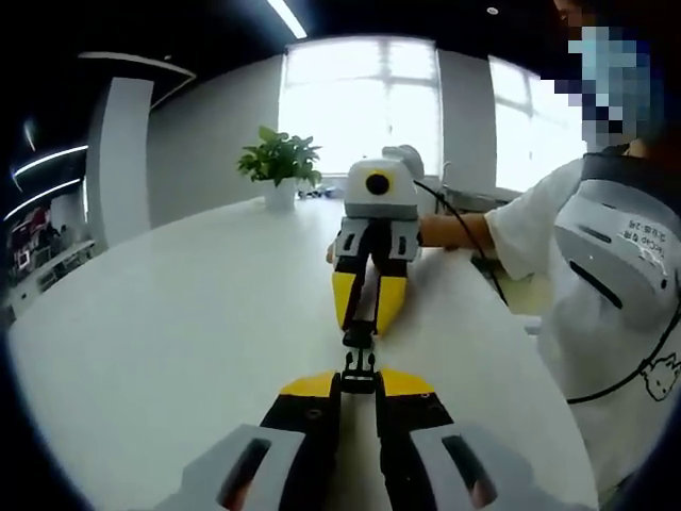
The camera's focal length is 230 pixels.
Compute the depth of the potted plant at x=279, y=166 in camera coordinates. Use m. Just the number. 0.81
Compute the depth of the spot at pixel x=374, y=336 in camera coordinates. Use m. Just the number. 0.19
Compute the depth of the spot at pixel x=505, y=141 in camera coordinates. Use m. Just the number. 1.77
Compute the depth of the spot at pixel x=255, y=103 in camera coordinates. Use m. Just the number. 1.92
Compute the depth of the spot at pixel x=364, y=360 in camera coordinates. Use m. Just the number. 0.16
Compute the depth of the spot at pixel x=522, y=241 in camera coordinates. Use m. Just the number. 0.28
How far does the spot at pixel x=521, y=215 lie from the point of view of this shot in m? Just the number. 0.27
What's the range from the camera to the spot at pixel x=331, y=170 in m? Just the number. 2.22
